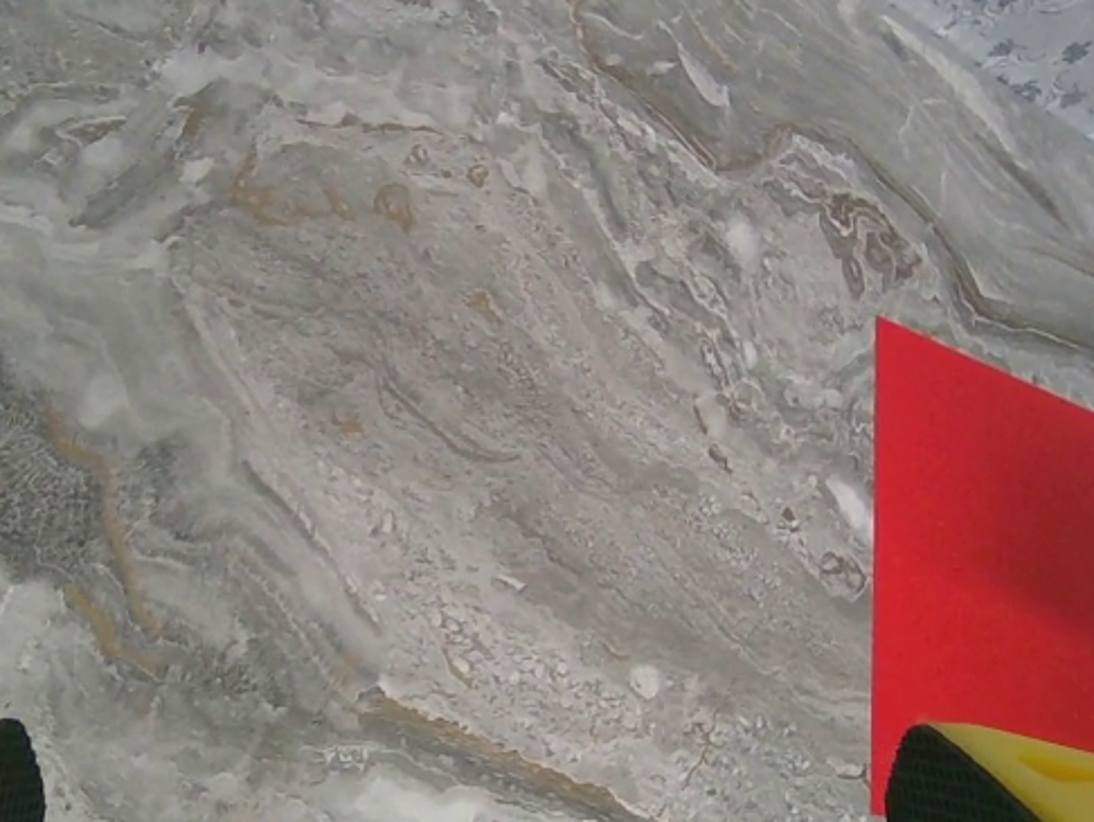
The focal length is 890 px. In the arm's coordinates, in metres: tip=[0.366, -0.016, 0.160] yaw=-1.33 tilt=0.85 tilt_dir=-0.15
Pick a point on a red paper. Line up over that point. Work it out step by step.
Red paper: at (1016, 501)
Spot straight below the gripper: (230, 753)
Error right in the image: about 0.310 m
Error up in the image: about 0.096 m
Image right, in the arm's axes = (cos(yaw), sin(yaw)) = (cos(-1.33), sin(-1.33)) = (0.238, -0.971)
Image up, in the arm's axes = (-sin(yaw), cos(yaw)) = (0.971, 0.238)
Move = error right * image right + error up * image up = 0.310 * (0.238, -0.971) + 0.096 * (0.971, 0.238) = (0.167, -0.278) m
Goal = tip + move = (0.366, -0.016) + (0.167, -0.278) = (0.533, -0.294) m
Distance to move = sqrt(0.167^2 + (-0.278)^2) = 0.324 m
Lined up before moving (within 0.02 m)? 0.324 >= 0.02, so no
